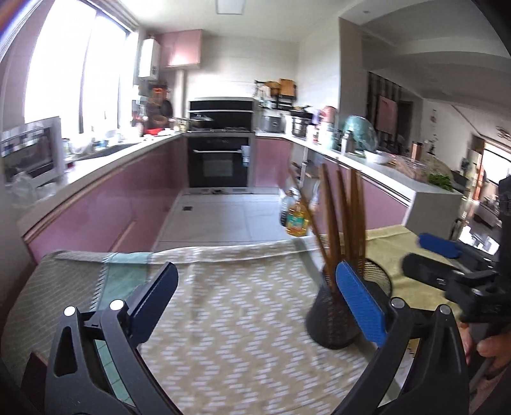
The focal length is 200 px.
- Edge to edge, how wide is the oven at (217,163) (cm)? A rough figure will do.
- I'd say 70 cm.
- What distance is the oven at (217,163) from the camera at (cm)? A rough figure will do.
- 228 cm.
